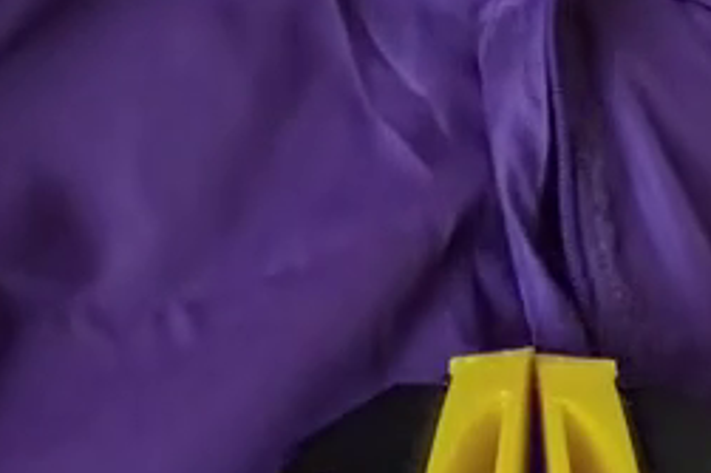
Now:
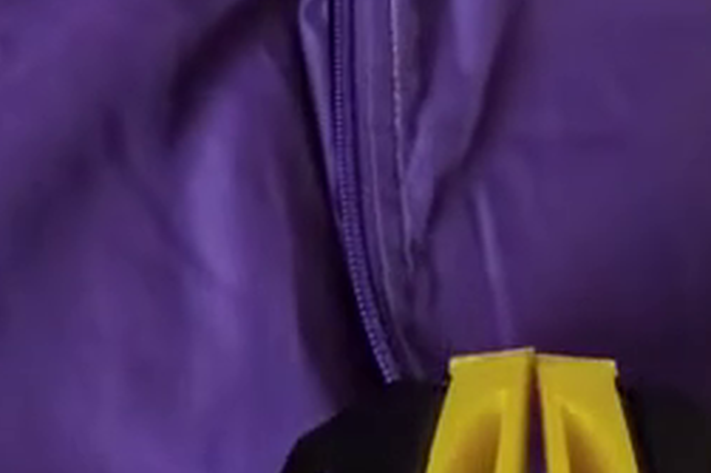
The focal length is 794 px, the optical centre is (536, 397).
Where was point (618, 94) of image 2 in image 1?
out of view
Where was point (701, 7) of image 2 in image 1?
out of view
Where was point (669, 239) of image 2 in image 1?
out of view
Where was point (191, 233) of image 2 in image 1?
out of view
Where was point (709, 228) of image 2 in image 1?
out of view
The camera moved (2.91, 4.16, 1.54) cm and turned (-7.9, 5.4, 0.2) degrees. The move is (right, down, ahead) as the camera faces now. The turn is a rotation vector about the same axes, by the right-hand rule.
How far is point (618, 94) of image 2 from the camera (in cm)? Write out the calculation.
Same point in image 1: out of view, so can't triangulate
Depth ≈ 29.8 cm
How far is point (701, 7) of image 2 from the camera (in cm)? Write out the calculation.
Same point in image 1: out of view, so can't triangulate
Depth ≈ 35.1 cm
